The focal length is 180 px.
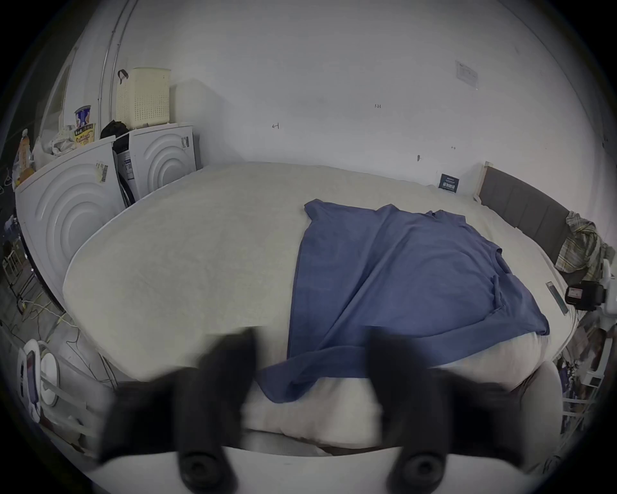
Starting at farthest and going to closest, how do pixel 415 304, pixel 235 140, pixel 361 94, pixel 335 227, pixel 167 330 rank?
pixel 235 140, pixel 361 94, pixel 335 227, pixel 415 304, pixel 167 330

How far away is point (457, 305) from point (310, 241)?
310mm

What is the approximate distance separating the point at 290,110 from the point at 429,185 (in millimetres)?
1063

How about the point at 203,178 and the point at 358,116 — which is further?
the point at 358,116

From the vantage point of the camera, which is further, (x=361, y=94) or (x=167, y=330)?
(x=361, y=94)

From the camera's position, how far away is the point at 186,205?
492 millimetres

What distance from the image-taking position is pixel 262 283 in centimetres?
27.8

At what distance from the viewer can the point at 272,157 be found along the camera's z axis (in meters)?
1.152

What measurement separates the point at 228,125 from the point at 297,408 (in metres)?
1.480

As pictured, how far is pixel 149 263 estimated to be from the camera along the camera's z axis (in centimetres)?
28.1

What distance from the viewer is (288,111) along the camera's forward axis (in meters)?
0.965

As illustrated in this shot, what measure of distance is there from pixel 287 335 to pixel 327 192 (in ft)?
1.674

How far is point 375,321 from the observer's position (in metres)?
0.234

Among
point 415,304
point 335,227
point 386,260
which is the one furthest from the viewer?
point 335,227

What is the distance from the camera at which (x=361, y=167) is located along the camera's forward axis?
1.119 m

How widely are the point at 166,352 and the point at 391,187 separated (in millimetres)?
973

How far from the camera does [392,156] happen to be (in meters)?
1.041

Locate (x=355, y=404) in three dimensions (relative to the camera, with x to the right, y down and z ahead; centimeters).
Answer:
(5.1, 17.1, 14.8)

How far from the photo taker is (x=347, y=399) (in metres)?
0.153

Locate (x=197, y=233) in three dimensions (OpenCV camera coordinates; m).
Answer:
(-0.255, -0.031, 0.371)

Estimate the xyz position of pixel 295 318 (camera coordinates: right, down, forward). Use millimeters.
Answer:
(-18, 95, 231)

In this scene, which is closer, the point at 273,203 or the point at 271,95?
the point at 273,203

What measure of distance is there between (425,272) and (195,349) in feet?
1.348
